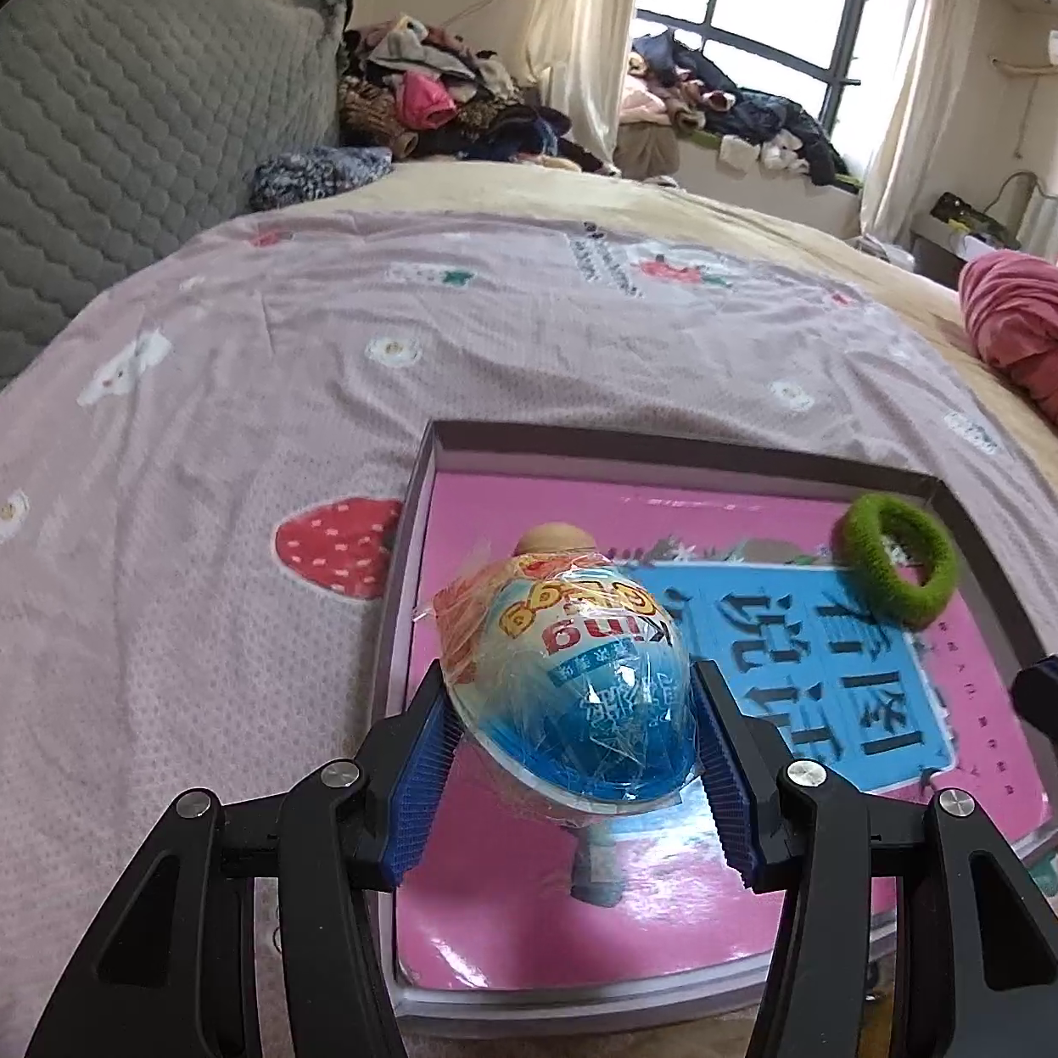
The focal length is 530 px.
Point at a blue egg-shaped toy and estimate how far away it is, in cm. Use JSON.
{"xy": [575, 699], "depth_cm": 8.7}
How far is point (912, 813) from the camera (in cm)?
6.7
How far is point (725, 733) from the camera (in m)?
0.09
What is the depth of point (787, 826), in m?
0.07
